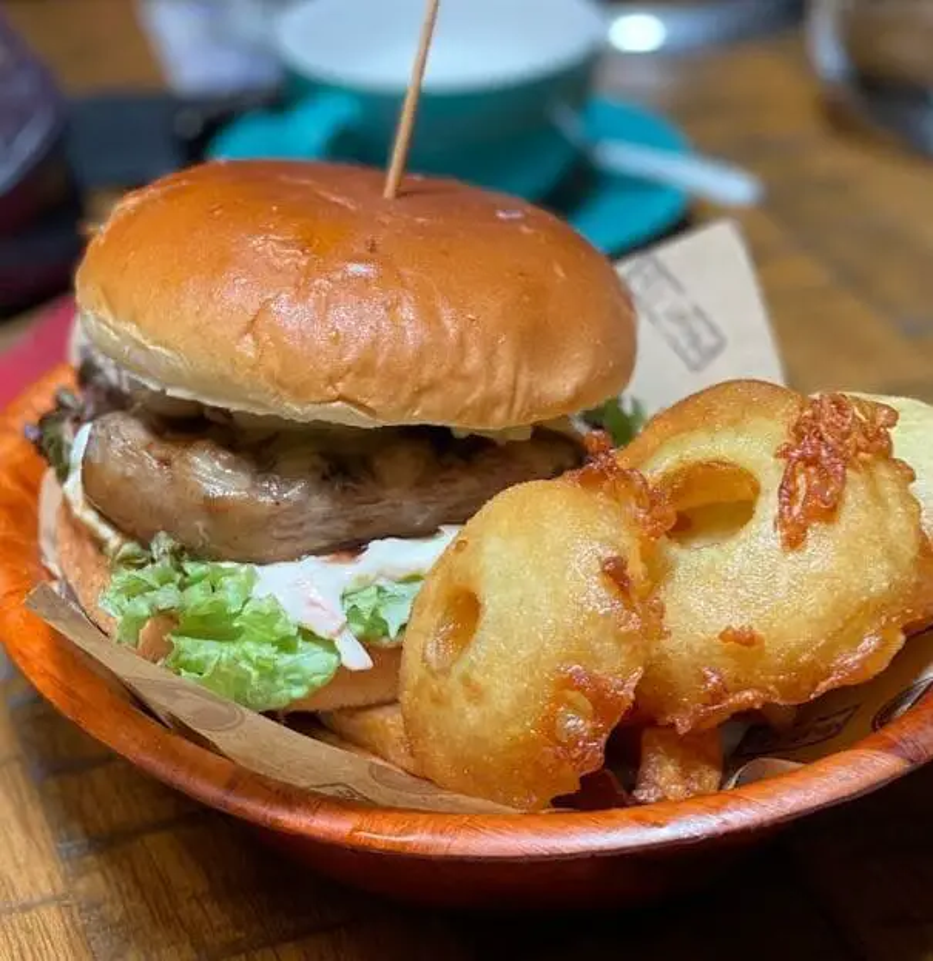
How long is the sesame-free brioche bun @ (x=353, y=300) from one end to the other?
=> Roughly 11.1 cm.
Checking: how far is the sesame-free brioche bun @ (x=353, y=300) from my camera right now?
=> Roughly 41.4 cm.
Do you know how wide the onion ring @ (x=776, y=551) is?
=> Roughly 5.9 cm.
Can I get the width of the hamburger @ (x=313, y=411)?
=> Roughly 9.6 cm.
